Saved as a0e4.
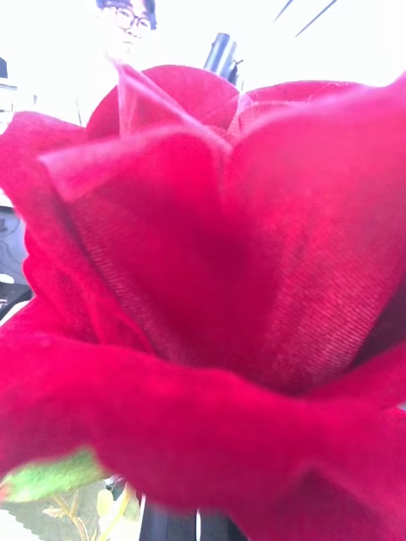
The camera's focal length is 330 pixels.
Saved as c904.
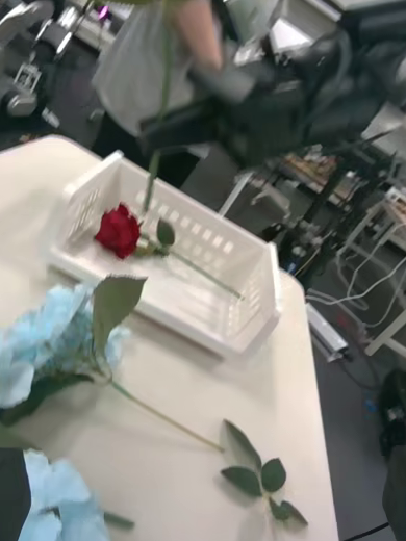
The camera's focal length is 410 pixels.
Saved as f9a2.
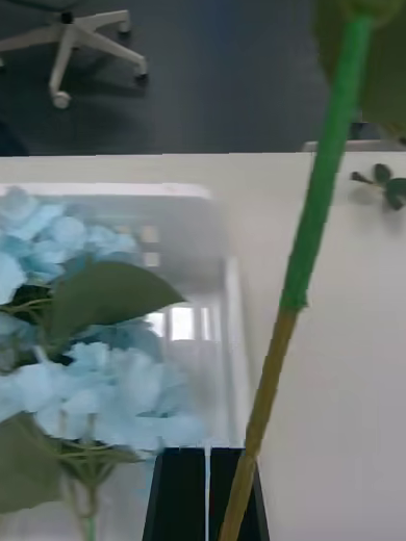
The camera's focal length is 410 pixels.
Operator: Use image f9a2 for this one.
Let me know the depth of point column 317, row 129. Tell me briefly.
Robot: Approximately 1.68 m.
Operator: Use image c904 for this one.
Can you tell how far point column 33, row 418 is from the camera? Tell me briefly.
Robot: It's 0.42 m away.
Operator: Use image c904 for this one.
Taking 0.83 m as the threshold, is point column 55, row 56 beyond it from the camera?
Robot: Yep
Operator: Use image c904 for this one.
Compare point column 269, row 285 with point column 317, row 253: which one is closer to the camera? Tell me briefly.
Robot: Pretty sure it's point column 269, row 285.
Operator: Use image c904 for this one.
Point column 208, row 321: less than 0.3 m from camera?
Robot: Nope
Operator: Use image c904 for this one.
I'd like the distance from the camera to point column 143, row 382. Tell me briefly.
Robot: I'd say 0.53 m.
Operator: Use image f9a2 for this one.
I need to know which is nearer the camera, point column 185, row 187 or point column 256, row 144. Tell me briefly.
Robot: Point column 185, row 187 is closer to the camera.
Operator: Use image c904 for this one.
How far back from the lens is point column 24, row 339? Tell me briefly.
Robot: 0.38 m, roughly.
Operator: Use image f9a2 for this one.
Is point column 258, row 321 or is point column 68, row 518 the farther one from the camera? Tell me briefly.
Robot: Point column 258, row 321, by depth.
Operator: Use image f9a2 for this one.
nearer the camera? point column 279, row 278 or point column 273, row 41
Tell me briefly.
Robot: Point column 279, row 278 sits closer.
